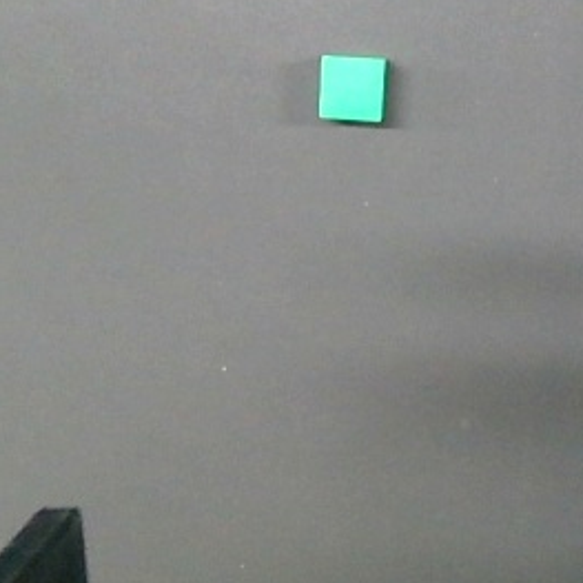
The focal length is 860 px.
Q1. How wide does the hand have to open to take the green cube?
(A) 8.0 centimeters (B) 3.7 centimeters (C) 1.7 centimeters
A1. B

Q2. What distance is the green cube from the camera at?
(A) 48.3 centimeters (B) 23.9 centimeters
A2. A

